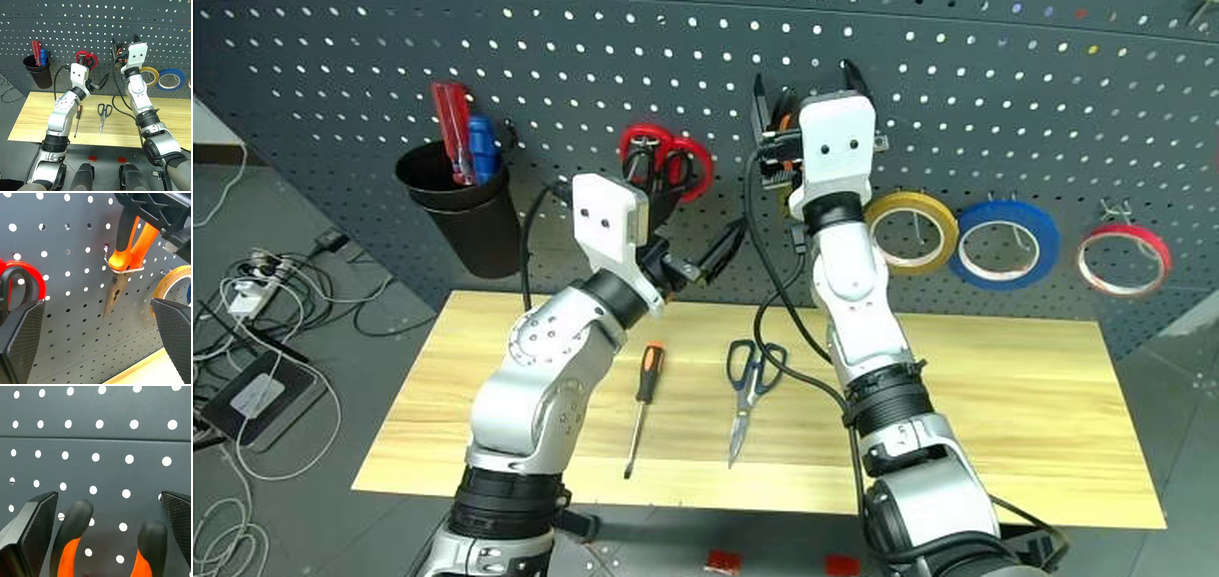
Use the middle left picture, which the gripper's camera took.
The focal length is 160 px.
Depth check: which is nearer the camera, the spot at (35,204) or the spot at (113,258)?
The spot at (35,204).
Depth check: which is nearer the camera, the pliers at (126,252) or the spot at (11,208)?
The spot at (11,208).
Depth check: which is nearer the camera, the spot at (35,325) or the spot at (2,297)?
The spot at (35,325).
